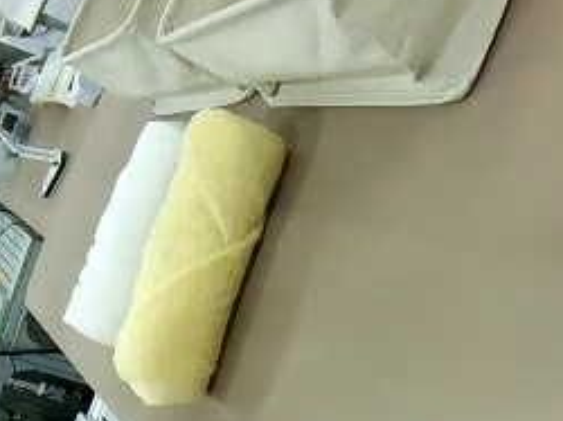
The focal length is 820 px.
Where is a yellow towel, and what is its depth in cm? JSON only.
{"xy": [212, 212], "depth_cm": 59.1}
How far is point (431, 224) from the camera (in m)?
0.469
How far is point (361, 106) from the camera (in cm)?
57.2
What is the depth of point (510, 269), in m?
0.405
